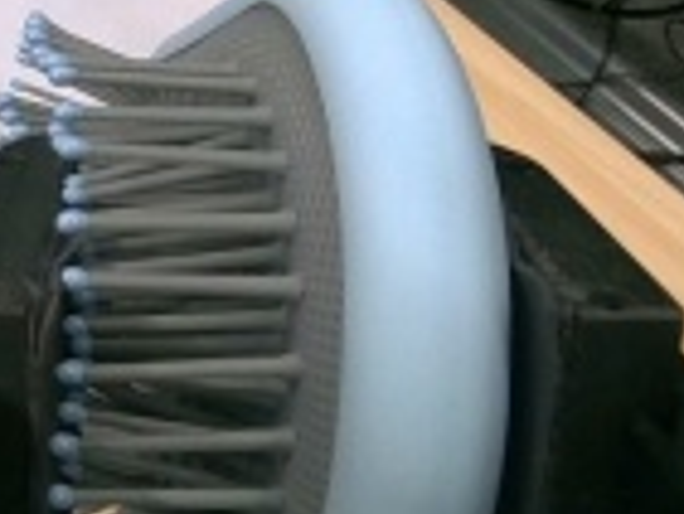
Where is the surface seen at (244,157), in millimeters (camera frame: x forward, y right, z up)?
(88, -8, 8)

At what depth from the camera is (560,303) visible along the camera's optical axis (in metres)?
0.078

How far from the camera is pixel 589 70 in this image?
4.947ft

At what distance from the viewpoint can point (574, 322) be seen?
77 mm

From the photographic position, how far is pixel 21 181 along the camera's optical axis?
0.284ft

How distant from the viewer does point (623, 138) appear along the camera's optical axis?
1454mm

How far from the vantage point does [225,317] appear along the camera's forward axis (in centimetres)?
8.5

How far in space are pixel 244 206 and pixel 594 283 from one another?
27 millimetres

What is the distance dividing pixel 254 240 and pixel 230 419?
1.5cm

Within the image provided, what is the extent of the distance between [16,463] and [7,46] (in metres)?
0.479

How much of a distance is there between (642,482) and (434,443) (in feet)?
0.047

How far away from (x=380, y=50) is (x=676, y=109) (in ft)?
4.863

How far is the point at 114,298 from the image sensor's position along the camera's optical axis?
3.31 inches

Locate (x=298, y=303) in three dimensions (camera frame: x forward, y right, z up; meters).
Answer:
(0.085, -0.004, -0.004)

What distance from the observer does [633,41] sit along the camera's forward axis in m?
1.545

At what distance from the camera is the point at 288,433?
0.084 meters

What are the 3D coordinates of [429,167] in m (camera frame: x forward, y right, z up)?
(0.081, 0.006, 0.007)
